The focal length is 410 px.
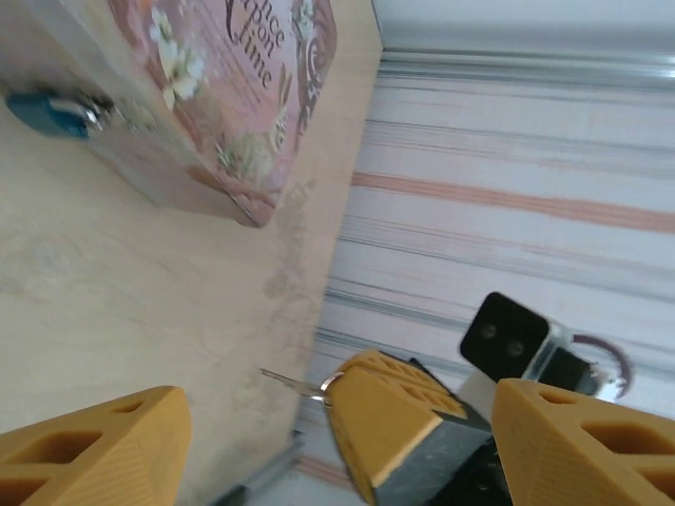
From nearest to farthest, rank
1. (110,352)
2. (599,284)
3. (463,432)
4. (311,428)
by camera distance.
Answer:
(463,432), (110,352), (599,284), (311,428)

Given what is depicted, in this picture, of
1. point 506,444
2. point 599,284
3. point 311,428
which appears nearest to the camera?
point 506,444

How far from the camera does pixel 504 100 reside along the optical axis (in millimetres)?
737

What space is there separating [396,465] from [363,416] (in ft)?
0.062

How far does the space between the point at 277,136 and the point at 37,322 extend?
17.7 cm

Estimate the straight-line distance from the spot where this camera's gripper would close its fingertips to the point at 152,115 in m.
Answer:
0.144

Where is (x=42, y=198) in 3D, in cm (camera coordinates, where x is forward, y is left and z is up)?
(21.7, 15.5, 2.9)

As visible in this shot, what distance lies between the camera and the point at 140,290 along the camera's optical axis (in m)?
0.298

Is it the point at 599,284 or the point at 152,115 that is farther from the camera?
the point at 599,284

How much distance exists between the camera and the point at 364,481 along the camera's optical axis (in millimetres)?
140

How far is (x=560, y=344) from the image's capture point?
18.7 centimetres

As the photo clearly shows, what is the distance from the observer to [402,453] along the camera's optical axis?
13.7 centimetres

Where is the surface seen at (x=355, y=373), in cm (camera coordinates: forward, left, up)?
(14.5, -0.8, -4.2)

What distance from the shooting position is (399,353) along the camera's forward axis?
2.355 ft

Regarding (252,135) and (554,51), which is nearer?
(252,135)

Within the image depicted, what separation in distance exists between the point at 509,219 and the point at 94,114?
666 millimetres

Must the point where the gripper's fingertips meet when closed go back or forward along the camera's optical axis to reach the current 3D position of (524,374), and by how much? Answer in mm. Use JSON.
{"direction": "forward", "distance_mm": 92}

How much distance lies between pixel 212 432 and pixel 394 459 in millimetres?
355

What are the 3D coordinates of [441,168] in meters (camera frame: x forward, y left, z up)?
(0.747, -0.194, 0.154)

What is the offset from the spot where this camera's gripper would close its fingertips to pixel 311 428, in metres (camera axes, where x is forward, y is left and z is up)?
(0.639, 0.042, -0.277)

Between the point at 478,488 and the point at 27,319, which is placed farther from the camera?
the point at 27,319

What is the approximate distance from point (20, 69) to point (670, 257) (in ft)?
2.657

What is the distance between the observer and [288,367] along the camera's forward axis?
0.605 metres

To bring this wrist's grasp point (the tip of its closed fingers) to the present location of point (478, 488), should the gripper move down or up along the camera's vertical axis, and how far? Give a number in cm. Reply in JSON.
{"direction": "down", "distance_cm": 6.1}

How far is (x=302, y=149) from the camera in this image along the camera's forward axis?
20.12 inches

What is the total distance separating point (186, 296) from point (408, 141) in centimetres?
55.4

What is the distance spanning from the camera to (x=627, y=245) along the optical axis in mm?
656
